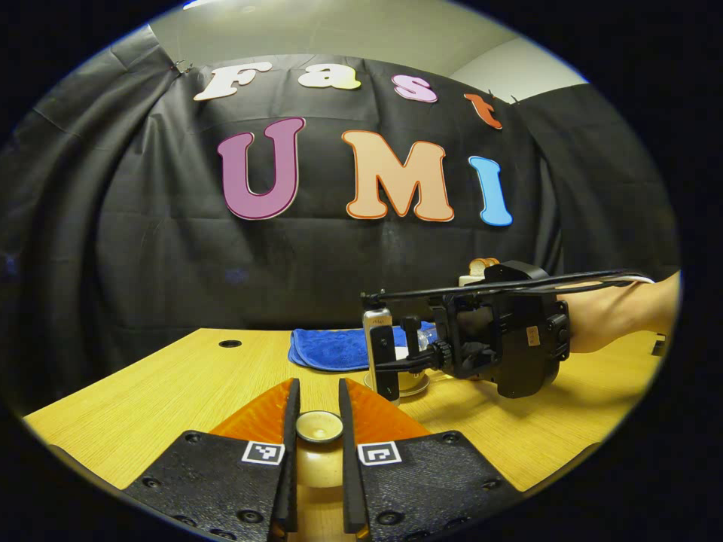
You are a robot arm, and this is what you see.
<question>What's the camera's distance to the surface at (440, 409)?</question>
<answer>23.3 cm</answer>
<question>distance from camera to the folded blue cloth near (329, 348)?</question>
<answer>40.2 cm</answer>
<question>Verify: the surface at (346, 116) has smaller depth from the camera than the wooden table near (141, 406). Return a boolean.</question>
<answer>False</answer>
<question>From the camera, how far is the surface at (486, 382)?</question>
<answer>29.0 cm</answer>
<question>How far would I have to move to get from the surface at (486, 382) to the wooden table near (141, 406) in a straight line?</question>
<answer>46.1 cm</answer>
